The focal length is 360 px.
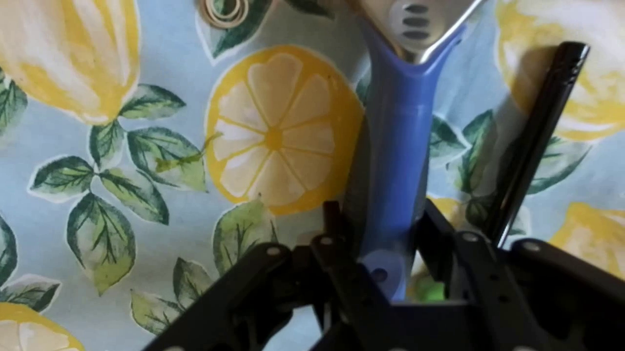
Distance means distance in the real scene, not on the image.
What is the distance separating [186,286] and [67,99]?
106 millimetres

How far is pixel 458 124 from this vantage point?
16.5 cm

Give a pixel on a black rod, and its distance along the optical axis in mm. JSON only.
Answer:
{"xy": [542, 137], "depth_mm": 157}

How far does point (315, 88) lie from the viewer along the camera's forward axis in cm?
15.9

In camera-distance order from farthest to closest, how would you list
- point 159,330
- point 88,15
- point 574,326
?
1. point 159,330
2. point 88,15
3. point 574,326

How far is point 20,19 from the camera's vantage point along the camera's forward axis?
0.491 feet

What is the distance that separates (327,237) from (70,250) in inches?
5.56

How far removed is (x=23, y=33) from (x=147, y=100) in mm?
55

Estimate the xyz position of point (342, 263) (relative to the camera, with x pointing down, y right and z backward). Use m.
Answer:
(0.025, 0.008, -0.106)

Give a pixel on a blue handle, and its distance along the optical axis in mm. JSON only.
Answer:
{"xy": [397, 137], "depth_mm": 129}

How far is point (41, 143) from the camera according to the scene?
16.5 cm

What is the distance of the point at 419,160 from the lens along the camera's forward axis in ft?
0.44

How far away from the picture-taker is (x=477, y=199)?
17.6cm

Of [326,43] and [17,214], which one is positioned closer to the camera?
[326,43]

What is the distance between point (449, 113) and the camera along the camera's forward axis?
0.16 m

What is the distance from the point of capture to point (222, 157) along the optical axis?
0.17m

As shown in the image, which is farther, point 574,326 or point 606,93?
point 606,93

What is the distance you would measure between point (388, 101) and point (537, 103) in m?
0.08

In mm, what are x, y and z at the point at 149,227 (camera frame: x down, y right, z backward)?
(25, -82, -178)
